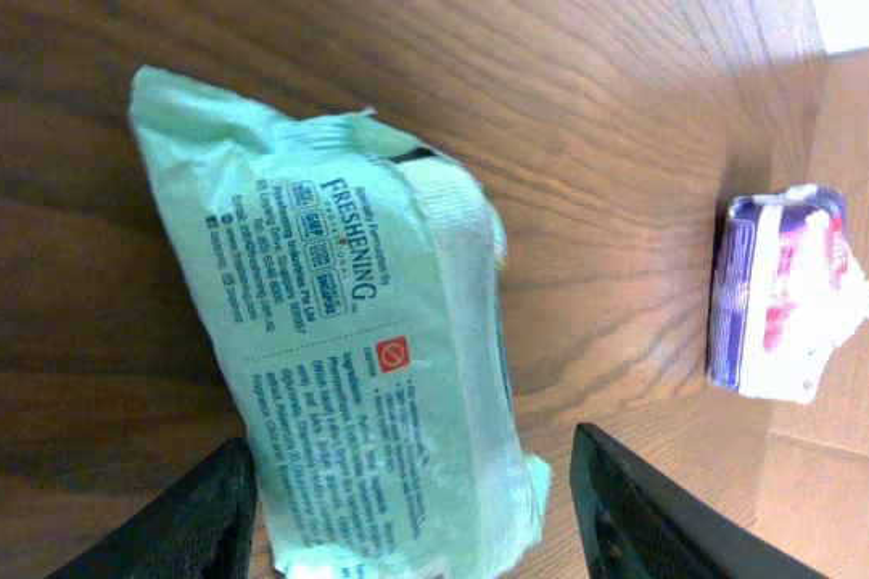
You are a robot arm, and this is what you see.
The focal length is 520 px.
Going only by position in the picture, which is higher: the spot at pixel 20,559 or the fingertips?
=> In the picture, the fingertips appear higher than the spot at pixel 20,559.
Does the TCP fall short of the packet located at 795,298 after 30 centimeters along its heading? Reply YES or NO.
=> NO.
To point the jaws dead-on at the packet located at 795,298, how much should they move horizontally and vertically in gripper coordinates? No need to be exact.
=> The in-plane displacement from the gripper axis to the packet located at 795,298 amounts to 23 centimeters to the right and 6 centimeters down.
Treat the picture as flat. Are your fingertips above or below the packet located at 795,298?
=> In the picture, the fingertips are below the packet located at 795,298.
